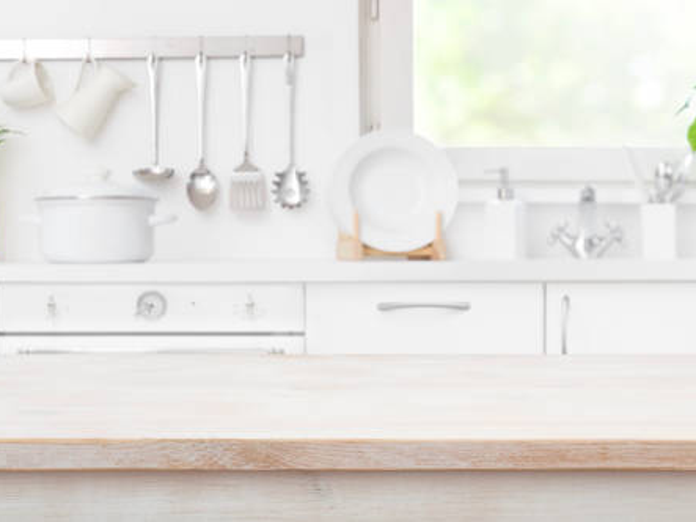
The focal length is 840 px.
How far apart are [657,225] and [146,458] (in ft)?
6.55

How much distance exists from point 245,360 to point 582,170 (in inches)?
71.0

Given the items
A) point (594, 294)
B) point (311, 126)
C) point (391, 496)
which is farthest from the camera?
point (311, 126)

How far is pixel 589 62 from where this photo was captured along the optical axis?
249 centimetres

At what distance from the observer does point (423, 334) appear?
181 centimetres

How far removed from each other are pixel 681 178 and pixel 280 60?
3.78 ft

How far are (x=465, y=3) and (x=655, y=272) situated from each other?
42.8 inches

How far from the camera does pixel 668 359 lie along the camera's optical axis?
31.4 inches

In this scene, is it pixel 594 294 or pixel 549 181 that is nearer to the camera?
pixel 594 294

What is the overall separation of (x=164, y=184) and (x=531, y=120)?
1.09m

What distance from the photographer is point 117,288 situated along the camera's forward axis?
72.7 inches

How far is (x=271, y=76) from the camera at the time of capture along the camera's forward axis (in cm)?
240

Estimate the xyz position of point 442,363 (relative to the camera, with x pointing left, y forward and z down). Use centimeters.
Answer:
(-9, 76, 9)

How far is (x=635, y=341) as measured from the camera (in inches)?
70.8

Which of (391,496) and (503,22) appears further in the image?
(503,22)

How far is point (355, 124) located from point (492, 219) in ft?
1.57

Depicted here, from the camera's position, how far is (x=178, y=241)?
7.90 ft

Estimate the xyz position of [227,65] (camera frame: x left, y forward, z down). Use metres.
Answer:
(0.34, 2.40, -0.56)

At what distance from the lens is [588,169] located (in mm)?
2403

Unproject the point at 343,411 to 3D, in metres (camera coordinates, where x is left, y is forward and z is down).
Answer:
(0.00, 0.55, 0.10)

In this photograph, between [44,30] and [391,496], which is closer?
[391,496]

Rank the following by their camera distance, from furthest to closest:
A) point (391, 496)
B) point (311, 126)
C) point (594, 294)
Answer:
point (311, 126)
point (594, 294)
point (391, 496)

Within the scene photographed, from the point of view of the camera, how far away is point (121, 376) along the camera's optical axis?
0.70 meters
